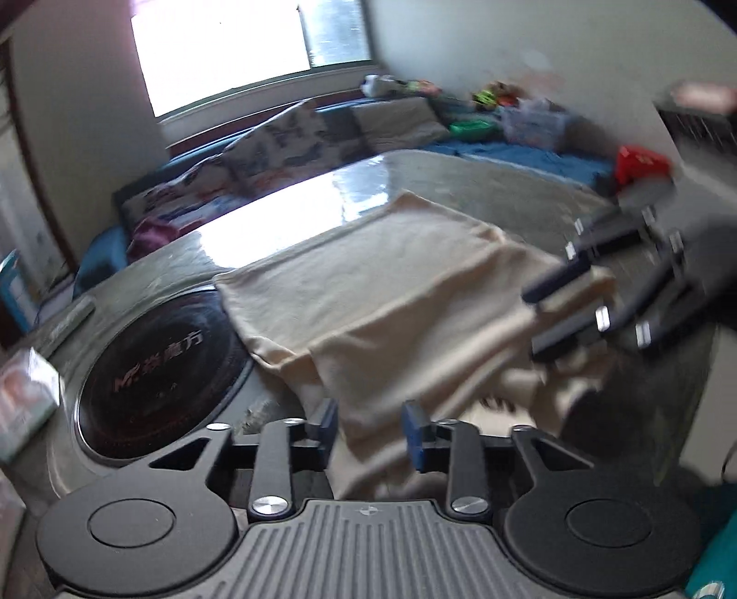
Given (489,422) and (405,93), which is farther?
(405,93)

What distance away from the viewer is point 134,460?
0.205 metres

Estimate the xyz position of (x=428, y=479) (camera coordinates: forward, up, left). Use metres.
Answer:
(0.159, -0.079, -0.029)

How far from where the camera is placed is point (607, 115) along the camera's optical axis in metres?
1.357

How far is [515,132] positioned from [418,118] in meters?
0.677

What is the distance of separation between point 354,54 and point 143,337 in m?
3.302

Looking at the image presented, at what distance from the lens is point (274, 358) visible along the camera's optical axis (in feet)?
0.799

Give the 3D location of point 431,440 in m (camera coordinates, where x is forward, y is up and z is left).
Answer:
(0.108, -0.038, -0.020)

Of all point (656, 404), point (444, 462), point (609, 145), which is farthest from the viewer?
point (609, 145)

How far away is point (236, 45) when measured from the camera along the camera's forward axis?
6.157ft

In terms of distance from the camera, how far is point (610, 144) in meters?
1.455

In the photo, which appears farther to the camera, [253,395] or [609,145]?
[609,145]

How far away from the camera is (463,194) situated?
1.531 ft

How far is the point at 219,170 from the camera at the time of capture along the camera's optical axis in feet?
5.137

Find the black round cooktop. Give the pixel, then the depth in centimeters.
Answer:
[156, 373], 27.8 centimeters

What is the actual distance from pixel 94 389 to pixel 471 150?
2.013 meters

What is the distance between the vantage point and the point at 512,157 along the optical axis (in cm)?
156.5

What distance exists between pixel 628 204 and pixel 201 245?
54.7cm
